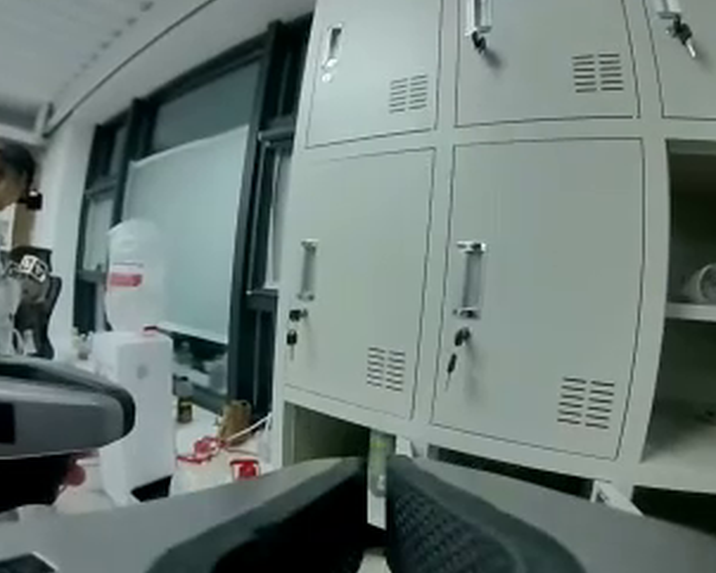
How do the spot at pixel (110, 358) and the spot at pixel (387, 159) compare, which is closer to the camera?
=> Looks like the spot at pixel (387, 159).
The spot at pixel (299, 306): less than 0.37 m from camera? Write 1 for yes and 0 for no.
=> 0
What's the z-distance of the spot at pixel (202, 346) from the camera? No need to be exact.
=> It's about 2.2 m away.
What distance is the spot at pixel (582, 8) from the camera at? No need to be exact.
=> 0.4 m, roughly.
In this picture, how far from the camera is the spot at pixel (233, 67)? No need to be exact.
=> Depth: 2.1 m.
